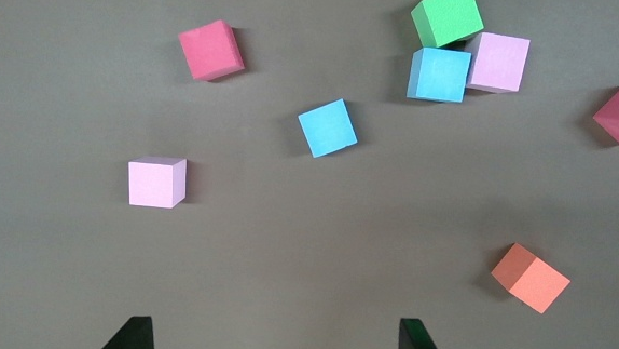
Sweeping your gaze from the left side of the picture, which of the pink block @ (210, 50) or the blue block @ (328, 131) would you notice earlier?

The pink block

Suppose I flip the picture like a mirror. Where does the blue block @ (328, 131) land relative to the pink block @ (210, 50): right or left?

Left

